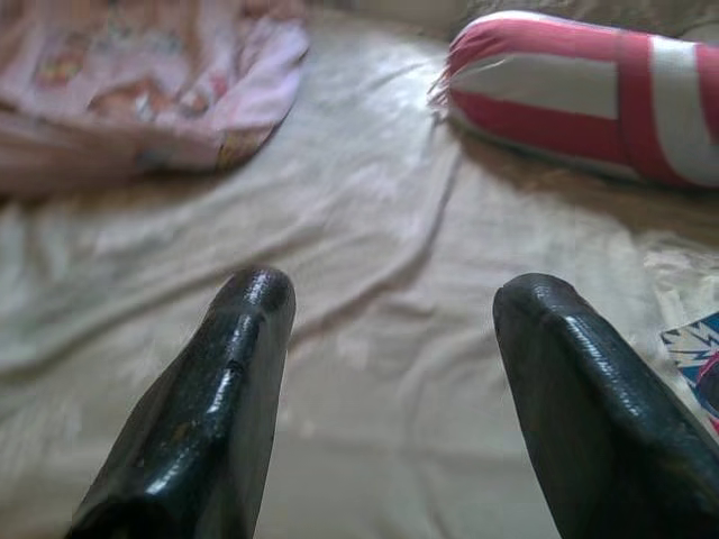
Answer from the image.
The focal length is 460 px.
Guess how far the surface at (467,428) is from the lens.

364mm

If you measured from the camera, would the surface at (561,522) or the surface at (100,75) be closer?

The surface at (561,522)

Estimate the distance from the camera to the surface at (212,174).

582mm

